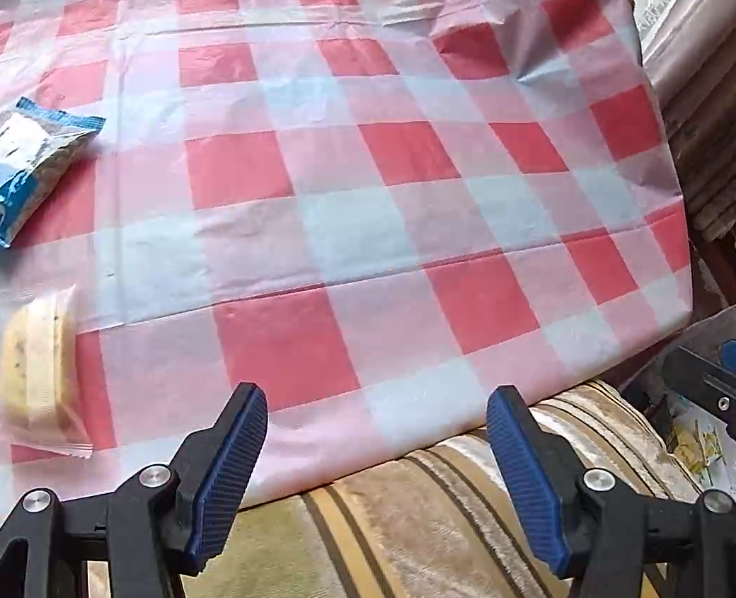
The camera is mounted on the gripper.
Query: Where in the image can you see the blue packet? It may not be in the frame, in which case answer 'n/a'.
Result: (18, 172)
